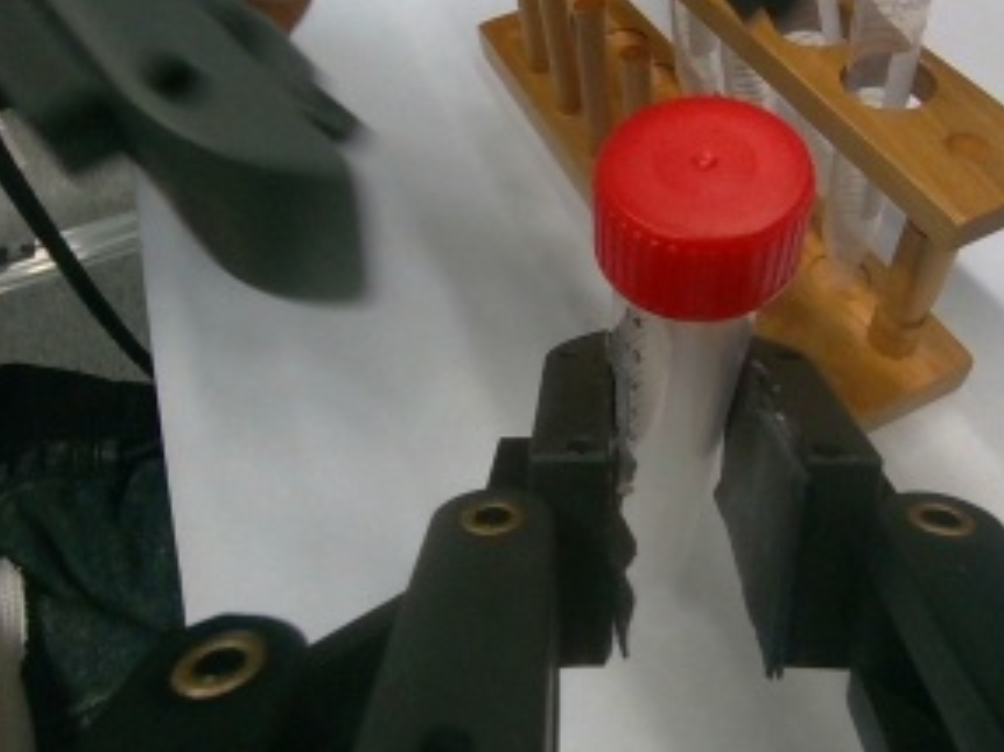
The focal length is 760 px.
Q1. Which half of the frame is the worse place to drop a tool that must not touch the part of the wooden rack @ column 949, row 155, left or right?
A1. right

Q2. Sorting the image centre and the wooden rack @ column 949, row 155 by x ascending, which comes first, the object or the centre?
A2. the centre

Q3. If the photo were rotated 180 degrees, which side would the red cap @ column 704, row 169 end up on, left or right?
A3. left

